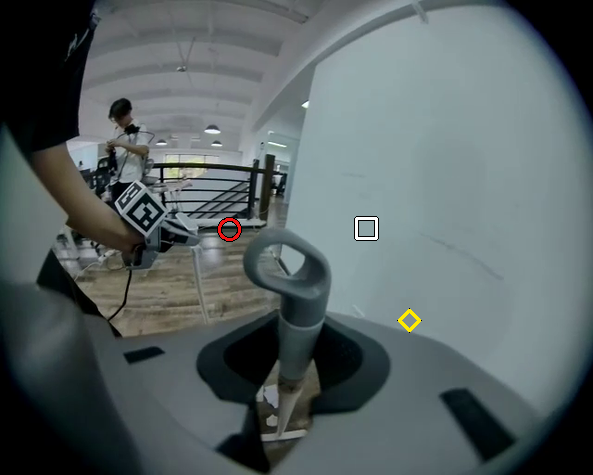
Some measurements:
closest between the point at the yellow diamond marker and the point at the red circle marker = The point at the yellow diamond marker
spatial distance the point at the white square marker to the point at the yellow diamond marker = 0.42 m
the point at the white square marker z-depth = 0.60 m
